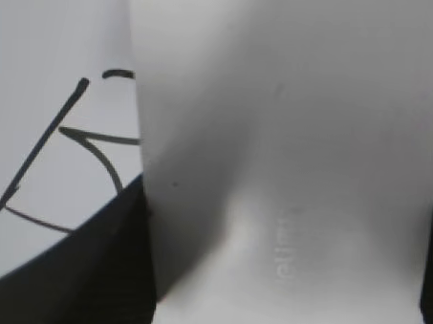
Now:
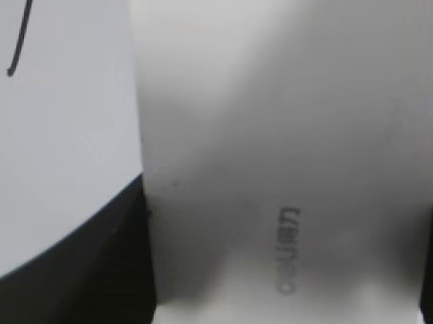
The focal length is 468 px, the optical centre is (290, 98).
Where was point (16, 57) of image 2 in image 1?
out of view
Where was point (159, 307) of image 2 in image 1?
moved
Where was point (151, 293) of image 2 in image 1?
on the gripper
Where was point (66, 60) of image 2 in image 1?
out of view
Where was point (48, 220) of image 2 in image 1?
out of view
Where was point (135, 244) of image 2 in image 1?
on the gripper
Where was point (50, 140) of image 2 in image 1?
out of view
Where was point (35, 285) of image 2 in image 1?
on the gripper
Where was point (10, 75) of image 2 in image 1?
out of view
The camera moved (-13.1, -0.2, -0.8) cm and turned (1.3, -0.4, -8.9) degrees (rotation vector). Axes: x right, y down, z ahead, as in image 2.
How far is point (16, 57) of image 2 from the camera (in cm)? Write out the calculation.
Same point in image 1: out of view, so can't triangulate
Depth ≈ 19.3 cm
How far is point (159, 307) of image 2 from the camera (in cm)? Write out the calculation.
Same point in image 1: it moved, so can't triangulate
Depth ≈ 11.0 cm
